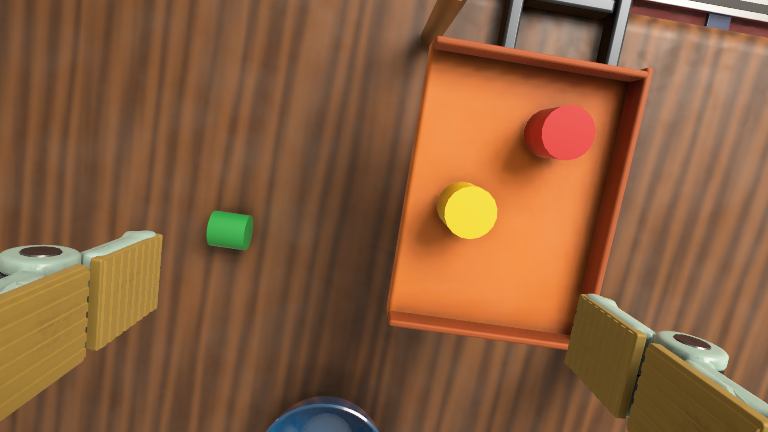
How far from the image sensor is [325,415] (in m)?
0.49

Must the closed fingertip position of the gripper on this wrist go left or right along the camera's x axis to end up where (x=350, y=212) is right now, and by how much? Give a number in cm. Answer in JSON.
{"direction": "left", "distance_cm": 2.8}

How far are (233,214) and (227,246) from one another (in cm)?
3.1

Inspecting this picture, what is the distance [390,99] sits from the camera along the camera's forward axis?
1.459 feet

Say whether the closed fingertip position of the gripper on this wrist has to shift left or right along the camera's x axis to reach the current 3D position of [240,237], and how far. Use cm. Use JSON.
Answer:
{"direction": "left", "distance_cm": 12.8}

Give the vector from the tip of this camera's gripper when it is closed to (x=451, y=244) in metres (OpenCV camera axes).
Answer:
(0.054, -0.015, 0.134)

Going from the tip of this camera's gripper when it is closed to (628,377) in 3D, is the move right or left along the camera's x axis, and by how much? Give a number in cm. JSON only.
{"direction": "right", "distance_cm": 9.0}

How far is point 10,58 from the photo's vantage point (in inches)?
16.89

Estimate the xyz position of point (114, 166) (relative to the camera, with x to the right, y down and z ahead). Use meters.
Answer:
(-0.262, -0.048, 0.448)

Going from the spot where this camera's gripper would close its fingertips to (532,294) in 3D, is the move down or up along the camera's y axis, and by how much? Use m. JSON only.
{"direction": "down", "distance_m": 0.022}

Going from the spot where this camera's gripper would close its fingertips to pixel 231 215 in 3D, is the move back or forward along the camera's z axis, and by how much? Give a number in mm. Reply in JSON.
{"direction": "forward", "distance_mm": 239}

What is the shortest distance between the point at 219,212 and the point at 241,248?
40 millimetres

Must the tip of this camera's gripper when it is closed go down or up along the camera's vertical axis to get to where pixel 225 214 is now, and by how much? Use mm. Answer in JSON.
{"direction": "up", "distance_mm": 37}

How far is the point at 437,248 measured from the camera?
0.33 m

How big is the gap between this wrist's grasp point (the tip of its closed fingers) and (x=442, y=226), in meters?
0.14

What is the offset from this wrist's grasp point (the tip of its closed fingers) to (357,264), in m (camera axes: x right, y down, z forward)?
(-0.021, 0.014, 0.274)

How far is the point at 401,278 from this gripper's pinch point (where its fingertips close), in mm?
139

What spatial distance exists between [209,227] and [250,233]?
0.04m

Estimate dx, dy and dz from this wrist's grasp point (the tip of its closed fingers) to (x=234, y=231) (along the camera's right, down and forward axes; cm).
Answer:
(-13.3, -2.1, 23.1)

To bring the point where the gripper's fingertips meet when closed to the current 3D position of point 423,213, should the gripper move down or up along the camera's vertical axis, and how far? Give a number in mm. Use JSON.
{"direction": "up", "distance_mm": 38}
